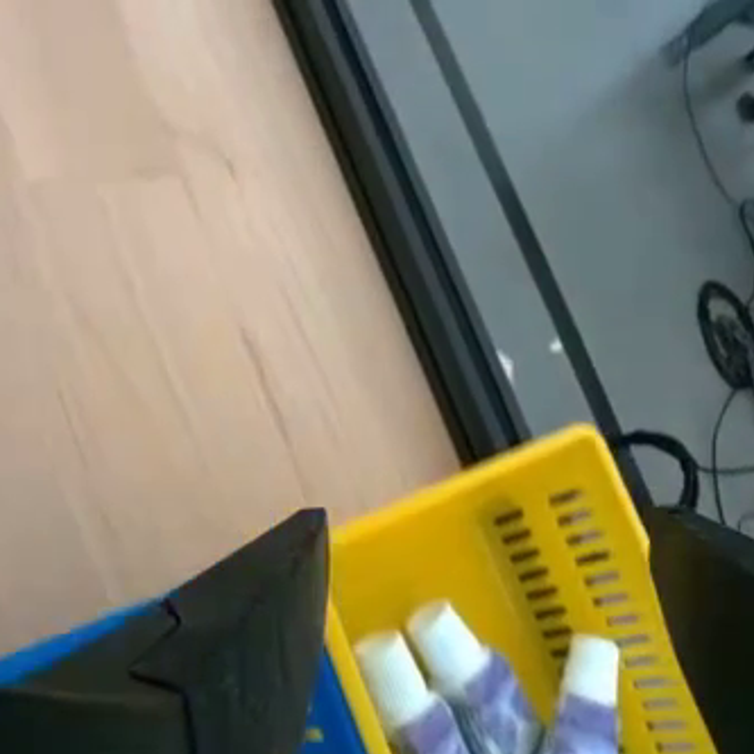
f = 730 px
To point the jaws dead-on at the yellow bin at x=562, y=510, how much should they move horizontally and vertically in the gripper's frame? Right by 3.6 centimeters, down by 5.7 centimeters.
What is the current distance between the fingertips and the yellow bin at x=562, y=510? 13.3 centimeters.
